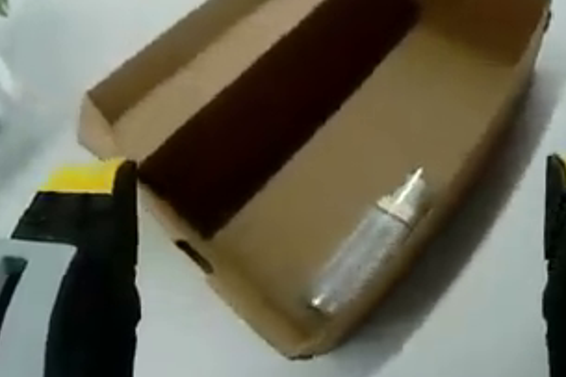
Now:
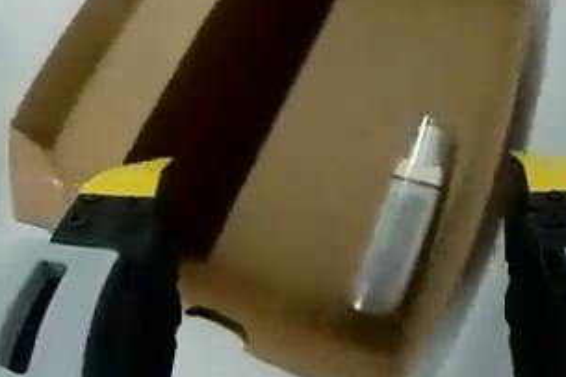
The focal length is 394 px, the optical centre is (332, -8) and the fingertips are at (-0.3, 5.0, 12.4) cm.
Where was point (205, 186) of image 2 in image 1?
[221, 186]
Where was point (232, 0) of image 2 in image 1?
[280, 53]
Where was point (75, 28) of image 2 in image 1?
[159, 43]
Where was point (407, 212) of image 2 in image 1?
[377, 238]
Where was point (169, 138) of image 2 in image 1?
[195, 145]
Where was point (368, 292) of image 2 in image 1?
[326, 291]
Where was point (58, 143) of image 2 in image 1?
[118, 124]
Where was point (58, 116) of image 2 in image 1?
[123, 104]
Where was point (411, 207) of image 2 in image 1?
[381, 234]
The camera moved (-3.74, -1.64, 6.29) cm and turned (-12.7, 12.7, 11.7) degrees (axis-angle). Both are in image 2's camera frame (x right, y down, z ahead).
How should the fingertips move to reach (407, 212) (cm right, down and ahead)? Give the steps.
Match in image 1: (377, 238)
Lens distortion: too large to triangulate
Depth by eye ≈ 18.1 cm
Right of the camera ≈ 4.0 cm
Down from the camera ≈ 11.5 cm
Offset = (right, down, depth) - fingertips = (4.0, 11.5, 18.1) - (-0.3, 5.0, 12.4) = (4.3, 6.5, 5.7) cm
Between the fingers? no
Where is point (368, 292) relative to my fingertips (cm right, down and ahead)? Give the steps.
Match in image 1: (326, 291)
Lens distortion: large, but it has little effect on this depth
Without the rotation = (326, 291) rotated by (12.7, -12.7, -11.7) degrees = (290, 178)
Shift in y = 178 - 292 = -114 px
Pixels from centre = 178 - (-8) = 186 px
Depth = (focal length * move down - pixels from centre * move ahead) / shift = (394 * (-1.64) - 186 * 6.29) / (-114) = (-646.16 - 1169.94) / (-114) = -1816.1 / (-114) = 15.9 cm
Right of the camera ≈ 1.9 cm
Down from the camera ≈ 15.4 cm
Offset = (right, down, depth) - fingertips = (1.9, 15.4, 15.9) - (-0.3, 5.0, 12.4) = (2.2, 10.4, 3.5) cm
Between the fingers? no
